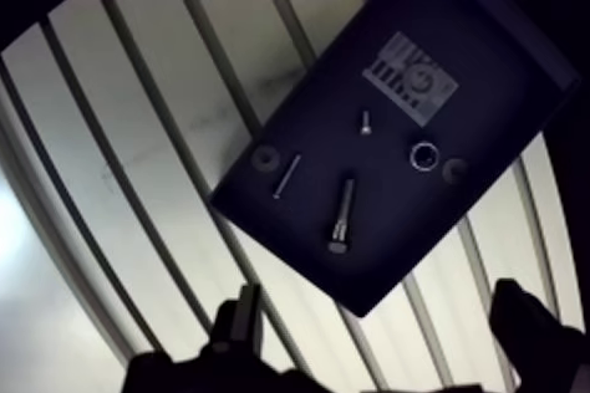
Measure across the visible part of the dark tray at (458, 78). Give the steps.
Actual size ≈ 12.6 cm
Edge pixels: (316, 66), (476, 201)
Size in pixels = sqrt((476 - 316)^2 + (201 - 66)^2) = 209 px
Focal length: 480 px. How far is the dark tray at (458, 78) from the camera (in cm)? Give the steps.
Depth = focal length * actual size / size in pixels = 480 * 12.6 / 209 = 28.9 cm
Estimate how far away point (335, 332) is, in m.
0.347
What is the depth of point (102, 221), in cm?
32.8
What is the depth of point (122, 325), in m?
0.362
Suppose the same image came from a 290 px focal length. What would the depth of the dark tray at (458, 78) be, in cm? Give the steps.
Depth = focal length * actual size / size in pixels = 290 * 12.6 / 209 = 17.5 cm
